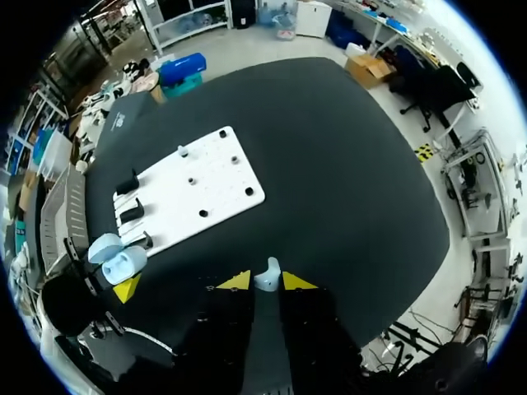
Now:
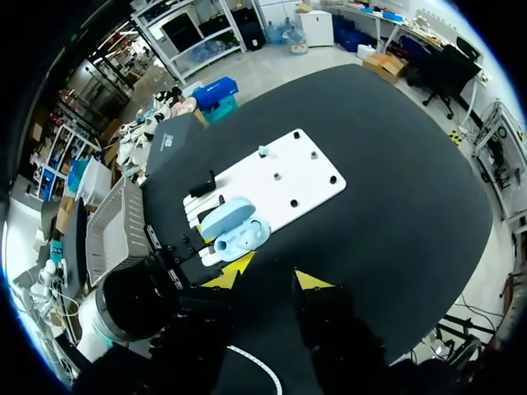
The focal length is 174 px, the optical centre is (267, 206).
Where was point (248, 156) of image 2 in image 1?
[170, 155]
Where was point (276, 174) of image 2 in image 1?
[190, 179]
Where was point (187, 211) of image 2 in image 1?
[115, 206]
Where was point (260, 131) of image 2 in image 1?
[193, 123]
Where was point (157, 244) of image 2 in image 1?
[74, 255]
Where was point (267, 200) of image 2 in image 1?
[177, 207]
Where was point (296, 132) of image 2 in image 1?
[222, 131]
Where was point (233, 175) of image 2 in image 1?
[155, 174]
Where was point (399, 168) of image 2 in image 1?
[339, 185]
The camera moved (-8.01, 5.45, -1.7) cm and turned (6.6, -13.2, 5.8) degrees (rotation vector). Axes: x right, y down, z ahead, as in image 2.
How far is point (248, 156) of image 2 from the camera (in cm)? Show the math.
In image 1: (170, 155)
Lens distortion: too large to triangulate
Estimated depth ≈ 34.4 cm
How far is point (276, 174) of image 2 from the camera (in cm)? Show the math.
In image 1: (190, 179)
Lens distortion: too large to triangulate
Estimated depth ≈ 30.6 cm
